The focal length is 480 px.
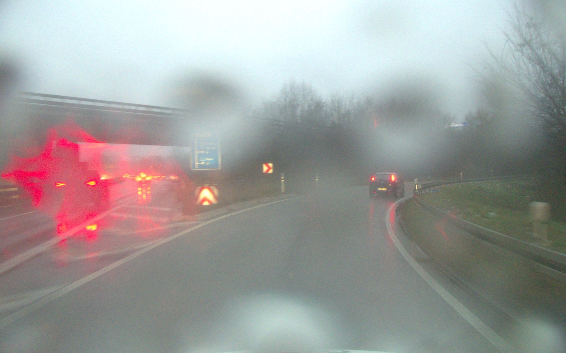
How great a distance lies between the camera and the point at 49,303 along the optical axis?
18.2 ft

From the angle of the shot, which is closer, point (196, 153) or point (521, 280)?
point (521, 280)

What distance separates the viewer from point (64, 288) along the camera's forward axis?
20.0 ft

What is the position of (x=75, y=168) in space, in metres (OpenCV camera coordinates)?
(-9.28, -0.21, 20.82)

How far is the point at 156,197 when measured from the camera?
57.7 feet

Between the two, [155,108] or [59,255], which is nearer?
[59,255]

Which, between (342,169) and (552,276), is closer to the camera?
(552,276)

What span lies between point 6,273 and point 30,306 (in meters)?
2.46

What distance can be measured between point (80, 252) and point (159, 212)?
868cm

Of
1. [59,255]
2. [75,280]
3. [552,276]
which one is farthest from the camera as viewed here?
[59,255]

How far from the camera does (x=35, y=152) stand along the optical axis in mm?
43184

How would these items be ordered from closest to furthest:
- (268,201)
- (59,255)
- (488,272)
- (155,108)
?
1. (488,272)
2. (59,255)
3. (268,201)
4. (155,108)

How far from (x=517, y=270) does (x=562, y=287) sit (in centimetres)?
51

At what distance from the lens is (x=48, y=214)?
66.9 feet

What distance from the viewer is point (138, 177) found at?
218ft

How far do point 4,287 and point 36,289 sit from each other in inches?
28.2

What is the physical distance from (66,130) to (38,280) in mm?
37002

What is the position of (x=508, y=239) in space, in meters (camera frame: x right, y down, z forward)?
(2.77, 0.79, 5.96)

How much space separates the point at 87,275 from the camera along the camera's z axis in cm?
664

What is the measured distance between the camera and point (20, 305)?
214 inches

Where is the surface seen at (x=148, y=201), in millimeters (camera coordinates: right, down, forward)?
(-5153, 991, 17606)

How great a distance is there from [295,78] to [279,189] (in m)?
5.87

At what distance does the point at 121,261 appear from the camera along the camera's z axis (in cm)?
764
